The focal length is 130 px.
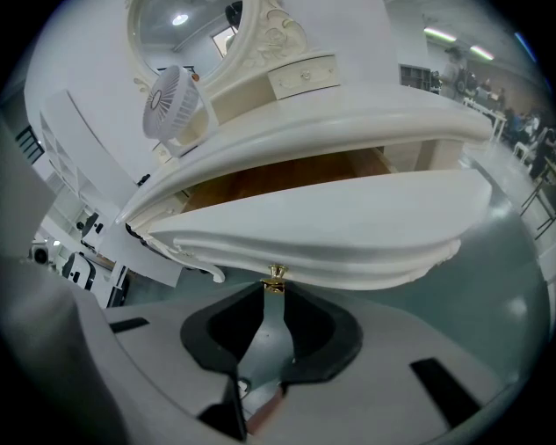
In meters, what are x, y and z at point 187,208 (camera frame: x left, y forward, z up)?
(0.154, 0.200, 0.023)

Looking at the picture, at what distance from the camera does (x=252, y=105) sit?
0.279 meters

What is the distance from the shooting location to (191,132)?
0.176 metres

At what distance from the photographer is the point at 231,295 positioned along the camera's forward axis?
0.080m

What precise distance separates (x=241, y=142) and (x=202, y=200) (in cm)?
16.1

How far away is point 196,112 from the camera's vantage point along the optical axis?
15.5 centimetres

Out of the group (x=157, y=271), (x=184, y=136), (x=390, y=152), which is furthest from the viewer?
(x=157, y=271)

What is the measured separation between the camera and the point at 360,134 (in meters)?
0.072

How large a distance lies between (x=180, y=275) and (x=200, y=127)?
3.769 feet

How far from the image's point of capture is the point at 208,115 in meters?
0.168

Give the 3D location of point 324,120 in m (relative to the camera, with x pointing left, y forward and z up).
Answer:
(-0.032, 0.074, 0.069)

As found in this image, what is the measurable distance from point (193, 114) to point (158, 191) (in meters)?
0.137

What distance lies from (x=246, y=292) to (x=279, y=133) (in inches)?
4.59

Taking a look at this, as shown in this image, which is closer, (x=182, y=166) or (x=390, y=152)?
(x=390, y=152)

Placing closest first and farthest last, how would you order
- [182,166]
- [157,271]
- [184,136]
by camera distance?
[182,166] < [184,136] < [157,271]

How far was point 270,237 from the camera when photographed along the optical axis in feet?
0.347

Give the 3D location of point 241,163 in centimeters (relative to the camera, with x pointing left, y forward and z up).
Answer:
(3.4, 11.3, 5.4)

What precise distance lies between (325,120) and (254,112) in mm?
249

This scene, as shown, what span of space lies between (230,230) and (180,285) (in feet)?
3.763

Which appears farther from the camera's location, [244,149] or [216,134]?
[216,134]

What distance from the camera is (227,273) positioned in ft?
2.574

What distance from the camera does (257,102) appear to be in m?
0.270

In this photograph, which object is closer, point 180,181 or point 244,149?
point 244,149
